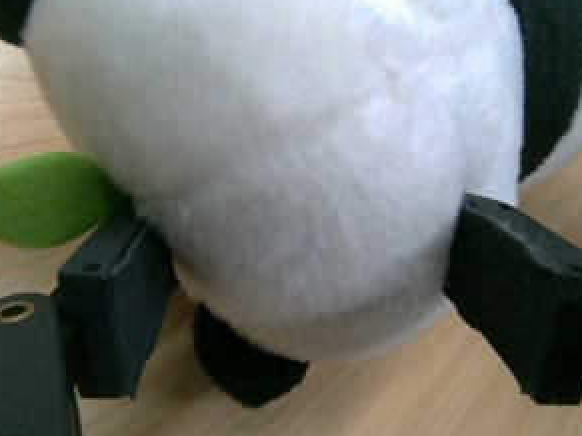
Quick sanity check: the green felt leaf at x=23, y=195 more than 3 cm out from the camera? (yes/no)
Yes.
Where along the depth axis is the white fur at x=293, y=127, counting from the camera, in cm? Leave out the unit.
8.5
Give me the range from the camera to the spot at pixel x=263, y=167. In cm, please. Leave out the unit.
8.7
